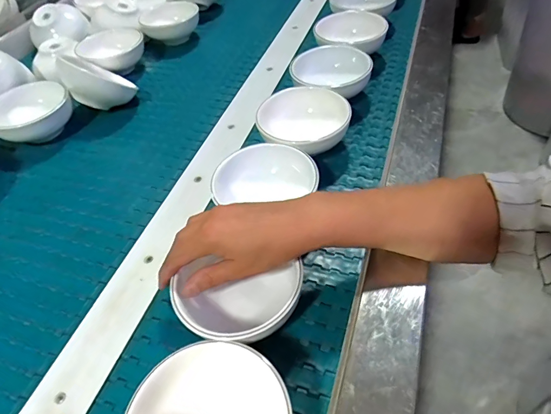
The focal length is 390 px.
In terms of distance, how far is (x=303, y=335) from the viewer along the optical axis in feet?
1.14

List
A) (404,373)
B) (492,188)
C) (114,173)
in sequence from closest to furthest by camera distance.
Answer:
1. (404,373)
2. (492,188)
3. (114,173)

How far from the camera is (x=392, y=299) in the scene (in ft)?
1.03

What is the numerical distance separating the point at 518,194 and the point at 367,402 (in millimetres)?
202

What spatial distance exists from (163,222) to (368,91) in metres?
0.36

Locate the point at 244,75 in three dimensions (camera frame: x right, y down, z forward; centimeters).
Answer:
(-5.3, -22.3, 65.4)

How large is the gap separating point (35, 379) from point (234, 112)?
40.8cm

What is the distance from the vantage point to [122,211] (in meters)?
0.47

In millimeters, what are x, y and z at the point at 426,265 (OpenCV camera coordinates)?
(133, 51, 341)

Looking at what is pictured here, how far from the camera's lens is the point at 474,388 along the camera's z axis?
40.83 inches

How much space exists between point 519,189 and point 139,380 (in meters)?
0.36

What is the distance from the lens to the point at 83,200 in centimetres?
48.9

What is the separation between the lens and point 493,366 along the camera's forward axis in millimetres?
1060

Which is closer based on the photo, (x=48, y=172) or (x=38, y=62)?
(x=48, y=172)

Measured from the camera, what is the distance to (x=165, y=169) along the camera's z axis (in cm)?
51.3

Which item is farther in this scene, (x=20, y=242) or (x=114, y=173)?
(x=114, y=173)

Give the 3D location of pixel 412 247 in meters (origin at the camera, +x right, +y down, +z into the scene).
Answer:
(0.112, 0.033, 0.316)

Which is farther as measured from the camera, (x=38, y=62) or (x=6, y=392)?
(x=38, y=62)

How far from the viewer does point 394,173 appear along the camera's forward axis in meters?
0.41

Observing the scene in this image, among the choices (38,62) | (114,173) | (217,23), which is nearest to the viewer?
(114,173)

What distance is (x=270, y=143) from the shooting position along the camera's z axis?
44.2 cm

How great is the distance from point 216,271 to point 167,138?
0.30 meters

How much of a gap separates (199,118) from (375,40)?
0.30 m
